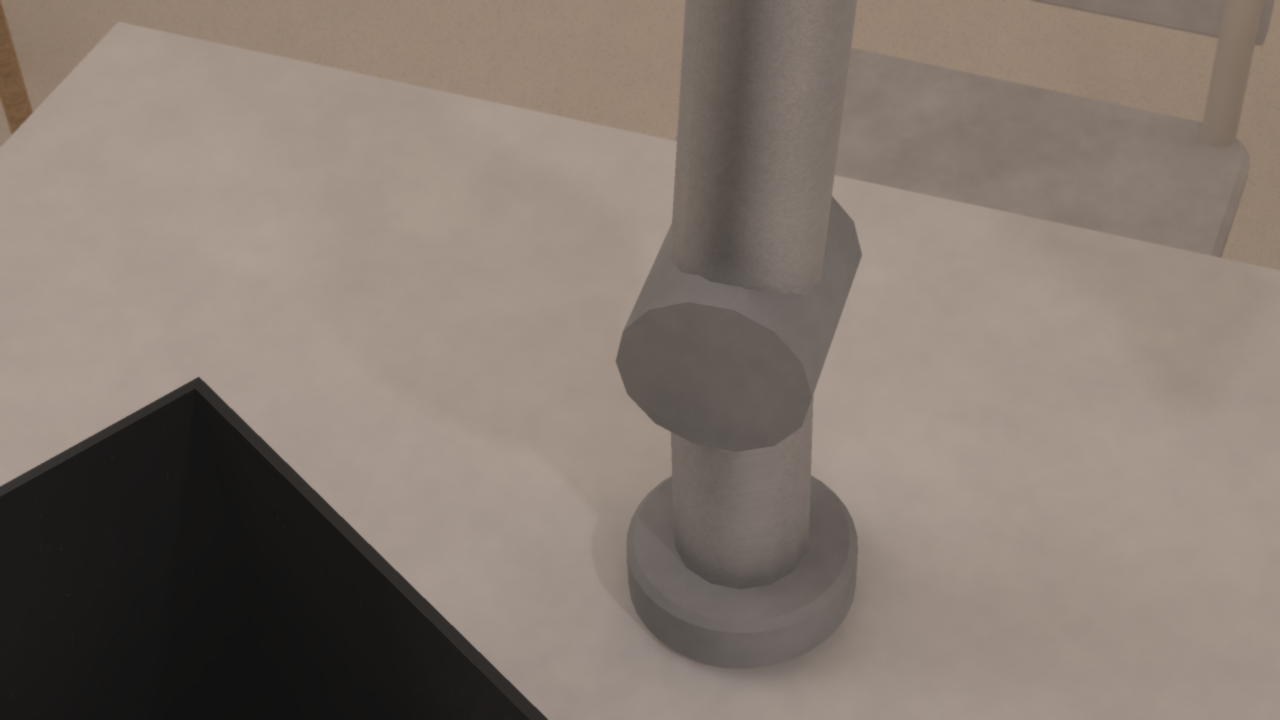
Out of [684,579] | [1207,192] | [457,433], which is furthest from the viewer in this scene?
[1207,192]

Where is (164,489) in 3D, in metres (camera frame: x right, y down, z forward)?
(-0.199, 0.054, 0.902)

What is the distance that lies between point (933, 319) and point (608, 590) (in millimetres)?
266

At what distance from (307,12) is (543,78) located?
0.335 meters

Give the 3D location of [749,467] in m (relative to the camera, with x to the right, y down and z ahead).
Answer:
(0.050, 0.049, 0.980)

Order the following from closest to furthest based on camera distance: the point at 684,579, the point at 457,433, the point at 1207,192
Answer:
the point at 684,579
the point at 457,433
the point at 1207,192

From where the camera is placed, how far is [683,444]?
0.989 metres

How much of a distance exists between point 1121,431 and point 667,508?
0.258 metres

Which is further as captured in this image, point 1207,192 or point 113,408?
point 1207,192

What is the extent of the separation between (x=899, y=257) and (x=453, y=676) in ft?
1.771

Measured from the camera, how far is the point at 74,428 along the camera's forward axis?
1.182m

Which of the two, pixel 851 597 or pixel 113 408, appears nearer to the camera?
pixel 851 597

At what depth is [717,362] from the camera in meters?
0.916

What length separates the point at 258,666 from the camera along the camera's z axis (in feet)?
3.306

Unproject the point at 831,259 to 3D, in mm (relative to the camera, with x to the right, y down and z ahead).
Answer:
(84, -44, 942)

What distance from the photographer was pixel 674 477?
102.1 centimetres

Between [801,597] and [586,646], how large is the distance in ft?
0.363

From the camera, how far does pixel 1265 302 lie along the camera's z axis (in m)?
1.222

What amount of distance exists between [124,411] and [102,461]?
0.328 meters

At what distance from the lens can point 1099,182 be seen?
5.538 ft

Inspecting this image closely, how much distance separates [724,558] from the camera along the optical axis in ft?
3.367

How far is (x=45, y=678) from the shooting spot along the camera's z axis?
0.915 m
